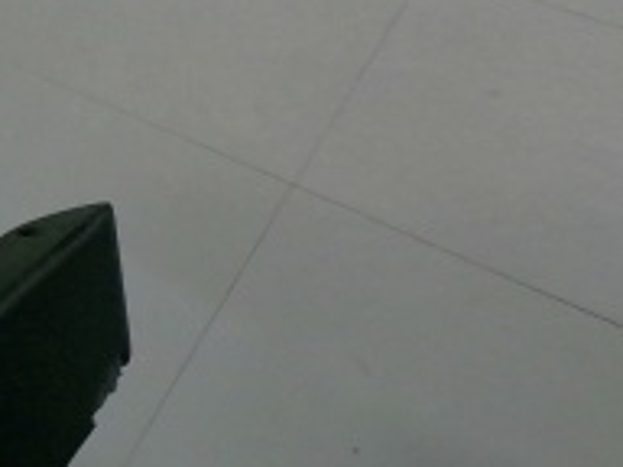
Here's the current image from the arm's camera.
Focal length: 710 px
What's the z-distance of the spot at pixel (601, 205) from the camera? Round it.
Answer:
Depth: 8 in.
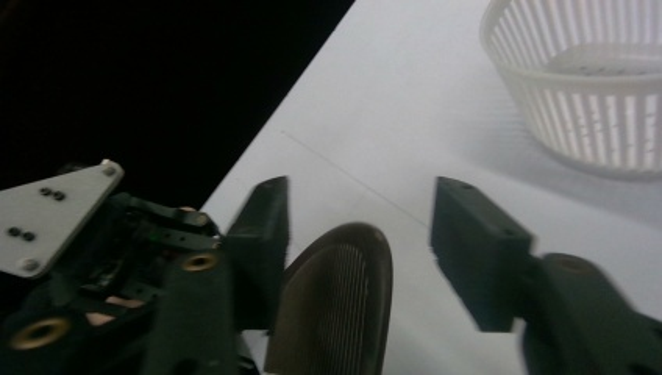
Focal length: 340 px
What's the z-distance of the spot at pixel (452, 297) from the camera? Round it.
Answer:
Depth: 9 in.
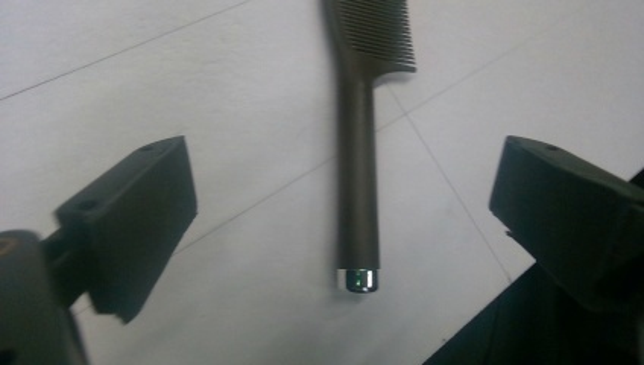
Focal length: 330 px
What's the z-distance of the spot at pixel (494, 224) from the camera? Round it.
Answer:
Depth: 7 in.
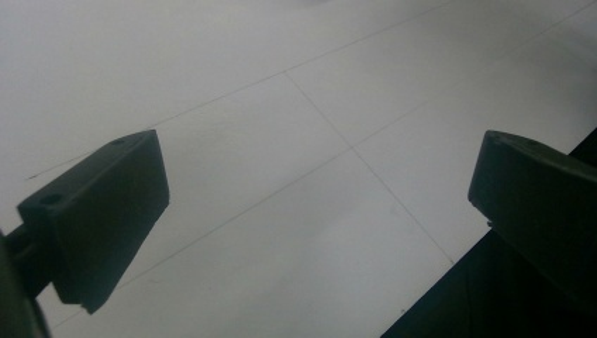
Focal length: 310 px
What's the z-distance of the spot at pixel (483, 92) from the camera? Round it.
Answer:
Depth: 11 in.
